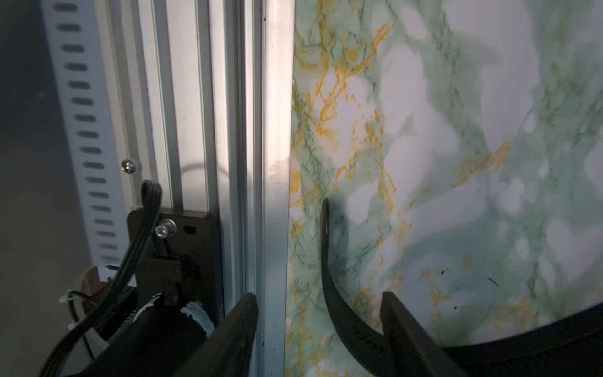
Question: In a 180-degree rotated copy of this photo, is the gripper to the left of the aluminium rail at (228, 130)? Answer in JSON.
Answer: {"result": "yes"}

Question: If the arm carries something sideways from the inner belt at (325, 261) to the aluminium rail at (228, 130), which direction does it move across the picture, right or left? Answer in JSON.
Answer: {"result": "left"}

